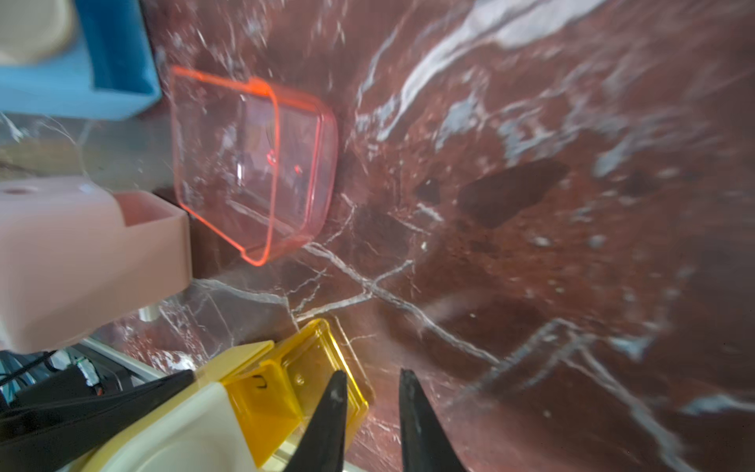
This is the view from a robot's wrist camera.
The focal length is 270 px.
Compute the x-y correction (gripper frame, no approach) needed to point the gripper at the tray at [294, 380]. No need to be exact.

left 4 cm / down 3 cm

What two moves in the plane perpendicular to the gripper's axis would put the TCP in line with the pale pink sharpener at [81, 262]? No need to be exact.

left 14 cm / up 2 cm

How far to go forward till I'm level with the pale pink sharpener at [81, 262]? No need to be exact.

4 cm

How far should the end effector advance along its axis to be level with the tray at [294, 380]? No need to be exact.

2 cm

